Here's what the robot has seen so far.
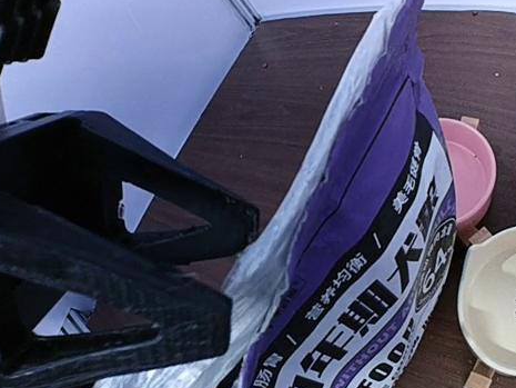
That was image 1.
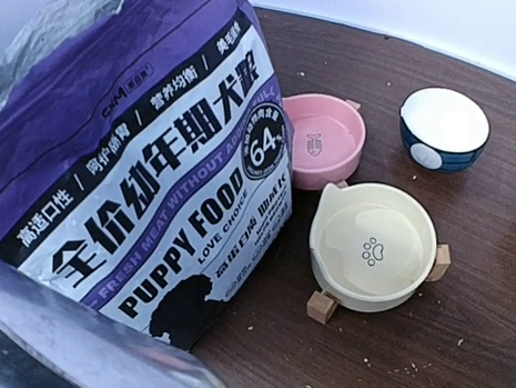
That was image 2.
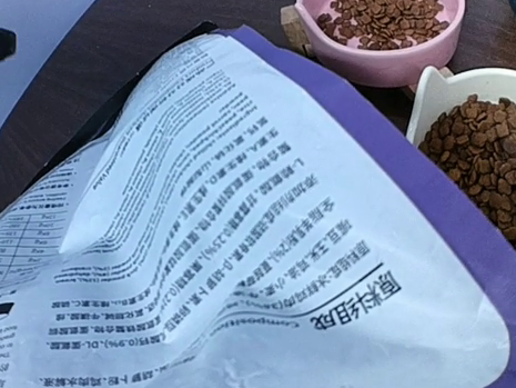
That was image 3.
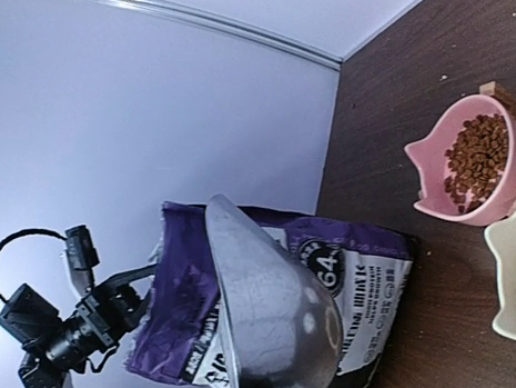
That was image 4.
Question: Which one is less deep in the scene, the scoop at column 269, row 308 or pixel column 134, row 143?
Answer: The scoop at column 269, row 308

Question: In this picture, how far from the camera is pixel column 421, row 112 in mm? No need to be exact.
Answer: 497mm

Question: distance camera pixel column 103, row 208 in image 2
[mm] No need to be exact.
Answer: 189mm

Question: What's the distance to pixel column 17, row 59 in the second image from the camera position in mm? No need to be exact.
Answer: 135mm

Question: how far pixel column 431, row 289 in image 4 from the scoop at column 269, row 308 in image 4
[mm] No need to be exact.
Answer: 367mm

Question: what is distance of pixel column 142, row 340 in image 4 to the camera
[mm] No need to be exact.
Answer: 344mm

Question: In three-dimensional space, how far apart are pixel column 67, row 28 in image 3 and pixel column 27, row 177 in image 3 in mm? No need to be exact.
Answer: 267mm

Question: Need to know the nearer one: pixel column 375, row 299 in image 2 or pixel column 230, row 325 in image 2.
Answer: Pixel column 375, row 299 in image 2

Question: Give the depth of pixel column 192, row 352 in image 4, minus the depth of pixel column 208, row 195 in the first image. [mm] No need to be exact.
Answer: 224mm

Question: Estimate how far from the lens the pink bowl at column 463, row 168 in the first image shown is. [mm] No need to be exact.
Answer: 358mm

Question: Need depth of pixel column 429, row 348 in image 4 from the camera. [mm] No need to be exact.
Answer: 365mm

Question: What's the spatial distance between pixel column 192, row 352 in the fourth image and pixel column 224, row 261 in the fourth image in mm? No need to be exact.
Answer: 284mm

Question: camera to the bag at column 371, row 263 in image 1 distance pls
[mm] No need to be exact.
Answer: 141mm

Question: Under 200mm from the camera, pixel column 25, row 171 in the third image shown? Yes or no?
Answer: No

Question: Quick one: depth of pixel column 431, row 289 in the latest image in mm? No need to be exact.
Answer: 395mm

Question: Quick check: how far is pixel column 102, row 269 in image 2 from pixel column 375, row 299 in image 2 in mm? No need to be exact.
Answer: 234mm

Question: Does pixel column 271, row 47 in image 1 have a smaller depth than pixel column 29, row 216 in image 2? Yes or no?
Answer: No

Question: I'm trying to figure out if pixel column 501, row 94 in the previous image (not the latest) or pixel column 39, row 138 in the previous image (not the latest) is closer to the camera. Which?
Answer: Pixel column 501, row 94 in the previous image (not the latest)

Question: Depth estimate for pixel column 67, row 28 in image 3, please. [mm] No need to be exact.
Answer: 499mm

